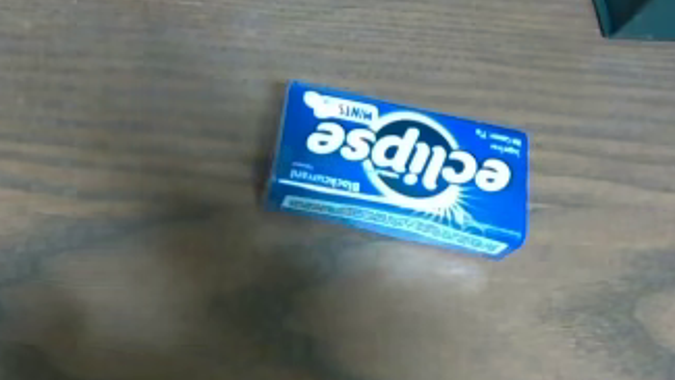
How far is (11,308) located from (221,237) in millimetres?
66

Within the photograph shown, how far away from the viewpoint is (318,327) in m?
0.203

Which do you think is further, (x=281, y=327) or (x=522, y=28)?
(x=522, y=28)

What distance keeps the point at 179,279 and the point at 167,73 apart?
2.85 inches

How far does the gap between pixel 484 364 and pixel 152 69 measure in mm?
142

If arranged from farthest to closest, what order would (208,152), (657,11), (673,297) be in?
(657,11), (673,297), (208,152)

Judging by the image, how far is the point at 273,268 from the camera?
0.207 m

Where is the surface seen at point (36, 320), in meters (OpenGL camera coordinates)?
(-0.086, -0.038, -0.182)

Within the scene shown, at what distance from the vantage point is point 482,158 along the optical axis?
0.214 meters

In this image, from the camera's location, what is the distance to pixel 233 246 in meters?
0.207

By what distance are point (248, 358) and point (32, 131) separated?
0.099m

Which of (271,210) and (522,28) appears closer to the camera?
(271,210)

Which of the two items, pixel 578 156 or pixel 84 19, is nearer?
pixel 84 19

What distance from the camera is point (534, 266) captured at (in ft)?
0.752

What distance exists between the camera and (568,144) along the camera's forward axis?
0.826ft

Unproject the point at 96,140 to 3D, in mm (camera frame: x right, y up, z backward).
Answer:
(-78, 16, -209)

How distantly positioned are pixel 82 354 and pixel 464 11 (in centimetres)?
18.4

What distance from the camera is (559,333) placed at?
0.222 m

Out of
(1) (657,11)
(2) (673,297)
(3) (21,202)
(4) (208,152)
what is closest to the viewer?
(3) (21,202)

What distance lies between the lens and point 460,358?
0.211 meters

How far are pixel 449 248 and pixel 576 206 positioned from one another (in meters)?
0.049

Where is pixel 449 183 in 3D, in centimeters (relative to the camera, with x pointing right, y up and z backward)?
(3.2, 0.2, -20.7)

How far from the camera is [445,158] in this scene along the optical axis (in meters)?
0.210
